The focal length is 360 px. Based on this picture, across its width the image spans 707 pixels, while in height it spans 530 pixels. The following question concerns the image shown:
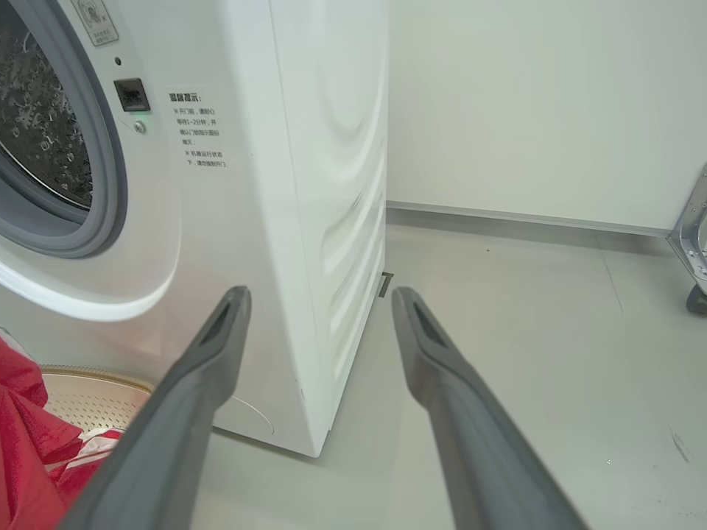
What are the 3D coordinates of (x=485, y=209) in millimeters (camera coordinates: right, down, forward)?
(288, -125, 859)

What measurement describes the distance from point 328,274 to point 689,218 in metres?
0.765

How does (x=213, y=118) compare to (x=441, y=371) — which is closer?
(x=441, y=371)

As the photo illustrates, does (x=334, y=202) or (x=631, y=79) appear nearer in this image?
(x=334, y=202)

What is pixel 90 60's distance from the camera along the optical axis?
0.231 m

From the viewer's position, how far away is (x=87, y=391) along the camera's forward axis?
0.439 meters

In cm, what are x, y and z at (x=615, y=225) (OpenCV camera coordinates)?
(53.2, -8.0, 81.2)

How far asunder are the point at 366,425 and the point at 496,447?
0.504m

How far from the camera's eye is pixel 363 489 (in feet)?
1.493

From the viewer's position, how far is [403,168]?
84.9 centimetres

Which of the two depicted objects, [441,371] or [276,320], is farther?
[276,320]

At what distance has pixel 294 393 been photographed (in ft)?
1.227

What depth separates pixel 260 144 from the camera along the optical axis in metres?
0.230

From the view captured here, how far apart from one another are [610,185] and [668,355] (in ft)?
1.082

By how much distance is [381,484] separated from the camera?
0.461 m

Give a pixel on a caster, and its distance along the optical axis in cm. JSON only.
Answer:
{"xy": [704, 302], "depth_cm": 68.5}

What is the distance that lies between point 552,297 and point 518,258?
0.131 metres

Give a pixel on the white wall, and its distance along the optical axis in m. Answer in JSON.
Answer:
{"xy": [572, 110], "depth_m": 0.708}

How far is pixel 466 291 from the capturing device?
2.552 ft
